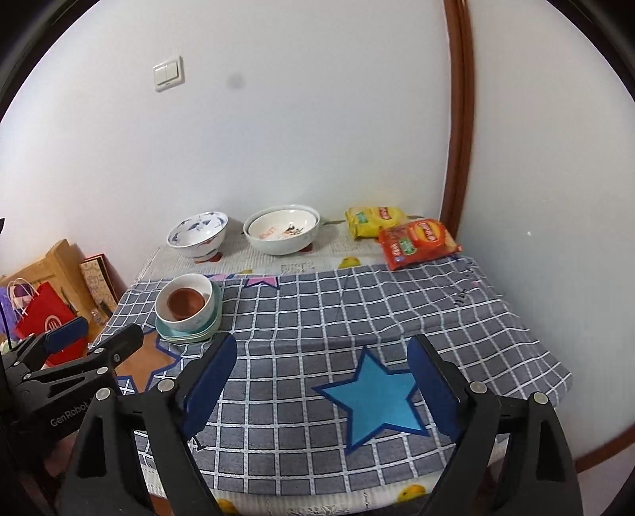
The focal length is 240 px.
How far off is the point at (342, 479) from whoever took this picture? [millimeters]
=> Depth: 224mm.
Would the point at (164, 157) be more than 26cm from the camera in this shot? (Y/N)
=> Y
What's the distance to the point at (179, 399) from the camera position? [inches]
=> 3in or so.
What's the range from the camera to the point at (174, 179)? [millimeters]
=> Depth: 589mm.
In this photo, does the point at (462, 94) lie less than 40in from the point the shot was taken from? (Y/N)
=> Y
